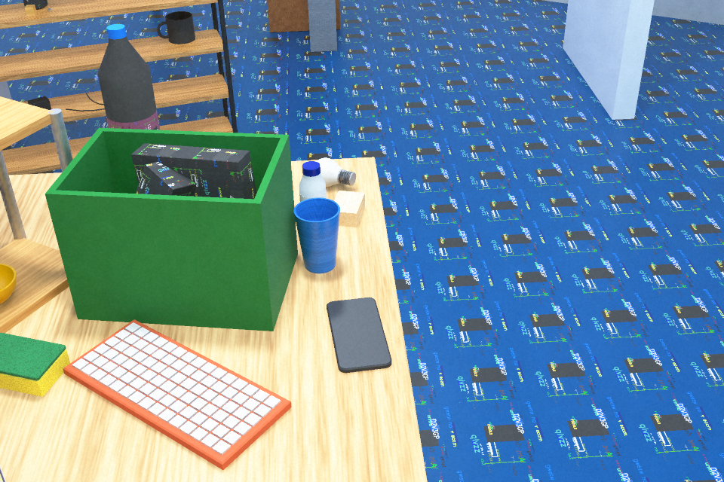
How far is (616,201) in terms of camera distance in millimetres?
2708

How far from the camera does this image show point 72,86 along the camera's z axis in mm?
3526

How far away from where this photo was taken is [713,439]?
1.887 m

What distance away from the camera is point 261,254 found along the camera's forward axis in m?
1.197

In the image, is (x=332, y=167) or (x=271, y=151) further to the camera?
(x=332, y=167)

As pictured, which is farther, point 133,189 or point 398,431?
point 133,189

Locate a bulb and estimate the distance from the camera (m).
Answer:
(335,173), 1.583 m

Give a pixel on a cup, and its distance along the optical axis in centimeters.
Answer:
(318, 233), 133.6 centimeters

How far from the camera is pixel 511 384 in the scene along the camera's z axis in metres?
2.041

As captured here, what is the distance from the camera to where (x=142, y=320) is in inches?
50.87

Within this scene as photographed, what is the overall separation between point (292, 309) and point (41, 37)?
3.194m

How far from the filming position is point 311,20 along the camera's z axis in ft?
12.131

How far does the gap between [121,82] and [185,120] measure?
5.925 feet

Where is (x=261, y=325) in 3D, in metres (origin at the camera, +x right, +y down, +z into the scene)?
(-0.147, 0.124, 1.270)

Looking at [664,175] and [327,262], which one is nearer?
[327,262]

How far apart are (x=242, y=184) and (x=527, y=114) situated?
2200 millimetres

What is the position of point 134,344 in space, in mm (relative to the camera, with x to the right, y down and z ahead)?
(-322, 147, 1229)

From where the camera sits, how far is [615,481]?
5.895 feet

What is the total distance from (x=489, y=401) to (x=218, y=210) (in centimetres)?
104.8
